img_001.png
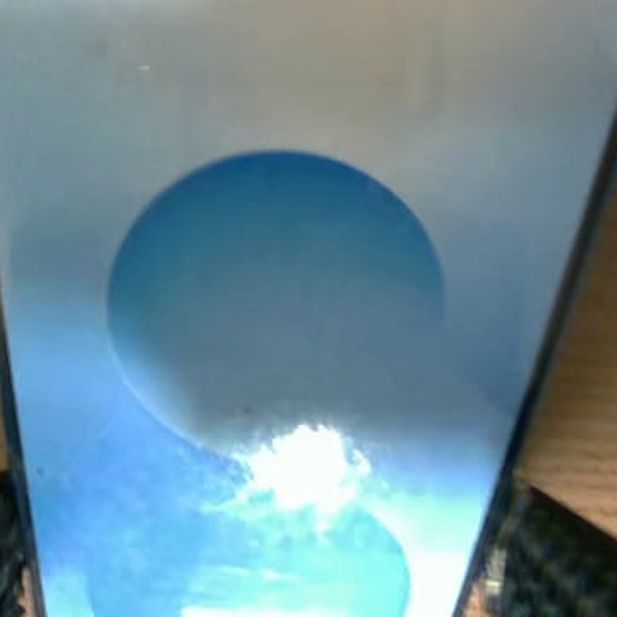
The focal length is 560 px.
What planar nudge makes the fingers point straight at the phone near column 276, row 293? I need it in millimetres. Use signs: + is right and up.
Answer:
3, 42
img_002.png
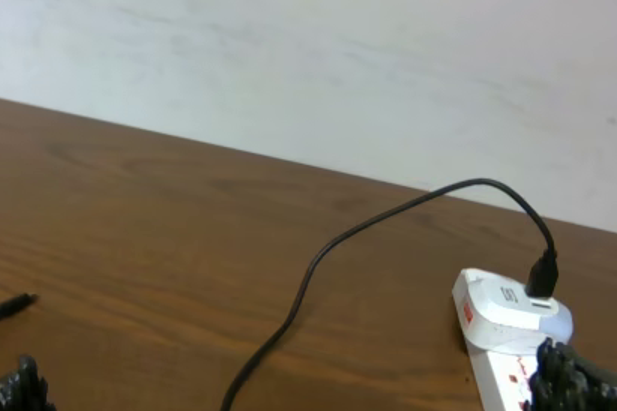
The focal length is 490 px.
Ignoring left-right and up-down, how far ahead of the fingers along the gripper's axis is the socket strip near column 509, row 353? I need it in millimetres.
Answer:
196
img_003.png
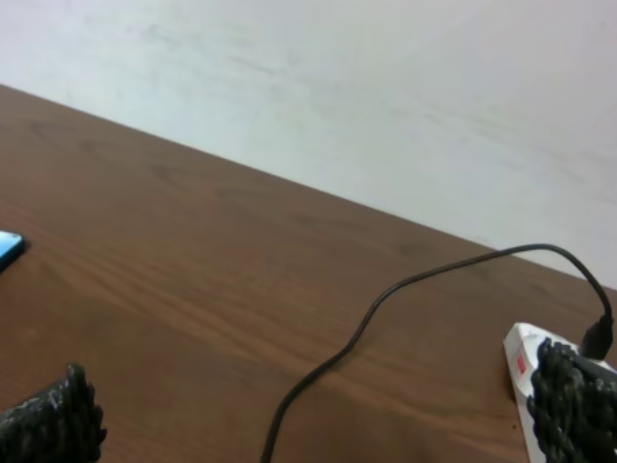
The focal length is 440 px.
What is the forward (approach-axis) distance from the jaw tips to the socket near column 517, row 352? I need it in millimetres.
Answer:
217
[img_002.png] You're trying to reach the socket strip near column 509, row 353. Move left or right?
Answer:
right
